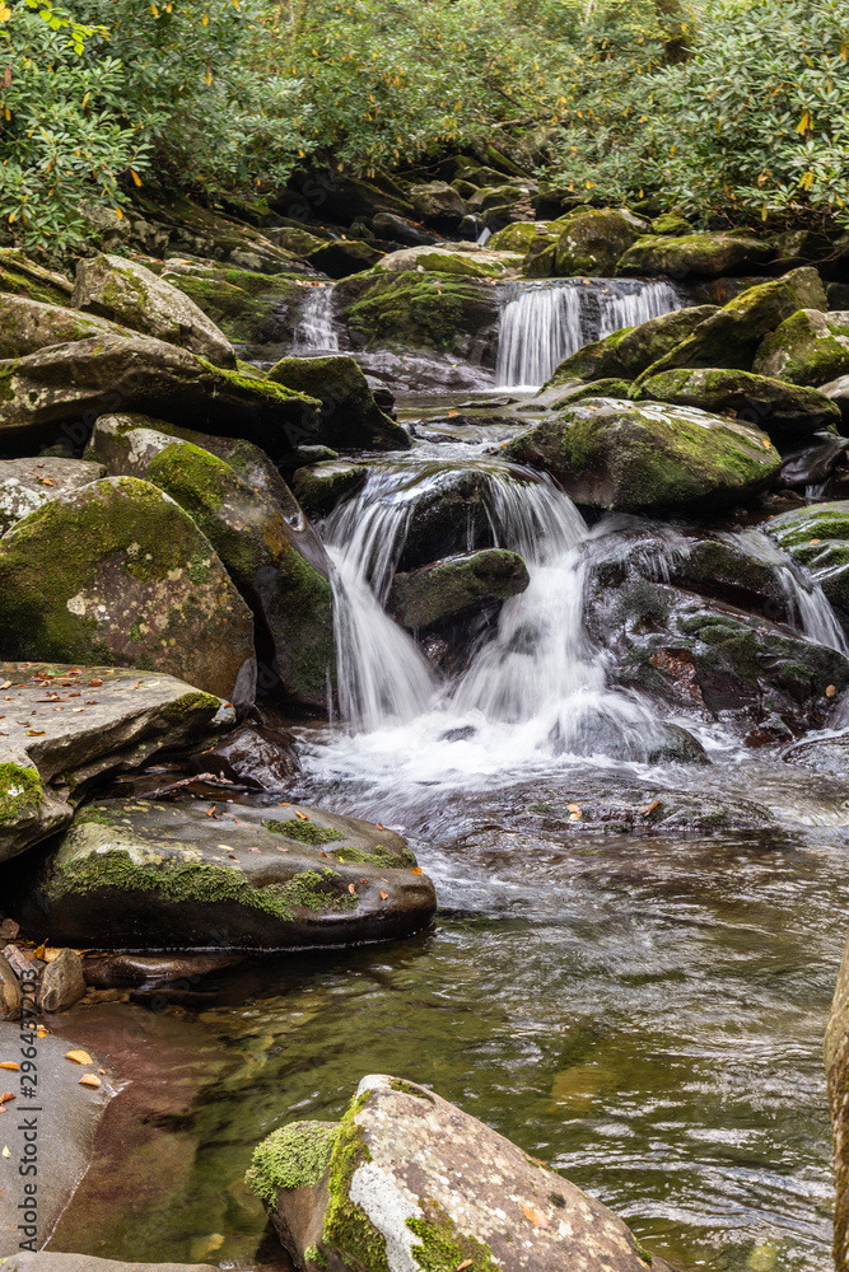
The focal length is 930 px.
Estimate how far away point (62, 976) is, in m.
3.89
